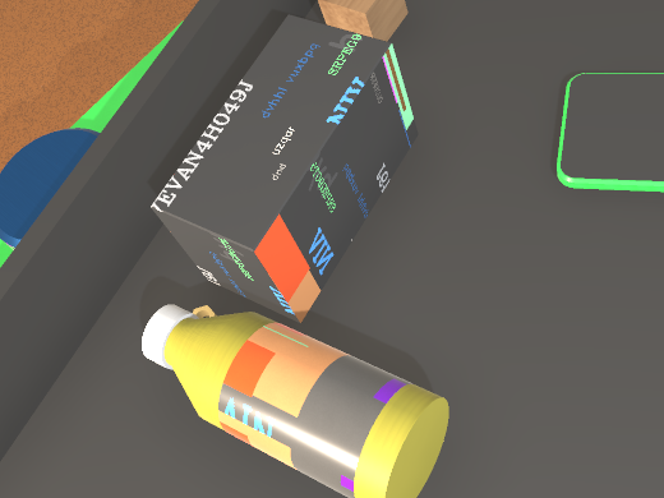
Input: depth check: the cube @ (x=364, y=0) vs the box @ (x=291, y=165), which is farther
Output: The cube is the more distant one.
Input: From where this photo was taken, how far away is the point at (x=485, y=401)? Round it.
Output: Close to 44 cm.
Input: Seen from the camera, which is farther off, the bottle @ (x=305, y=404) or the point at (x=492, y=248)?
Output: The point at (x=492, y=248) is farther.
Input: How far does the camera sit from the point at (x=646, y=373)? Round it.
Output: About 42 cm from the camera.
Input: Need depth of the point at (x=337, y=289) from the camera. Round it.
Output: About 49 cm.
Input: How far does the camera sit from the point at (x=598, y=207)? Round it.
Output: 47 cm, roughly.
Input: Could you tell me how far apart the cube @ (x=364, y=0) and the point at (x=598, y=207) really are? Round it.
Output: 18 cm or so.
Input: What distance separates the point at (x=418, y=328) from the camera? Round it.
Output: Roughly 46 cm.
